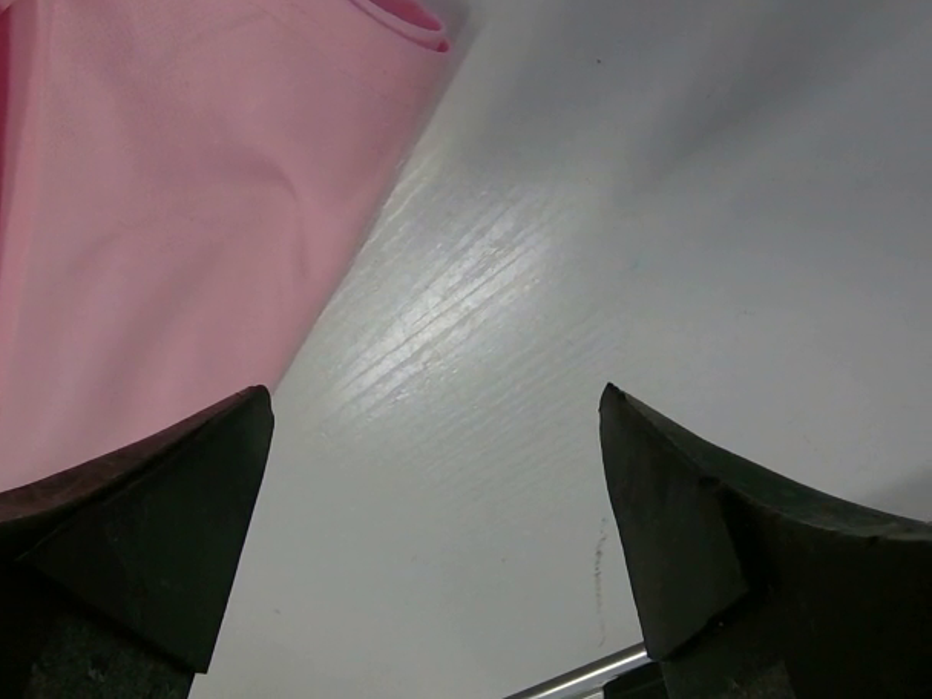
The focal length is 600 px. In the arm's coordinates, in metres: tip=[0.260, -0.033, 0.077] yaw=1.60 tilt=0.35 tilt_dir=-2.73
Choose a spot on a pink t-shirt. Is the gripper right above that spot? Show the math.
Pink t-shirt: at (193, 138)
Where the gripper would land: (467, 276)
Offset right in the picture ~ -0.088 m
Offset up in the picture ~ 0.046 m
Picture right, in the arm's axes = (cos(yaw), sin(yaw)) = (cos(1.60), sin(1.60)) = (-0.029, 1.000)
Picture up, in the arm's axes = (-sin(yaw), cos(yaw)) = (-1.000, -0.029)
Move = offset right * picture right + offset up * picture up = -0.088 * (-0.029, 1.000) + 0.046 * (-1.000, -0.029) = (-0.043, -0.089) m
Target = tip + move = (0.260, -0.033) + (-0.043, -0.089) = (0.217, -0.122) m
Length of the move = sqrt((-0.043)**2 + (-0.089)**2) = 0.099 m
Lined up (within 0.02 m)? 0.099 >= 0.02, so no
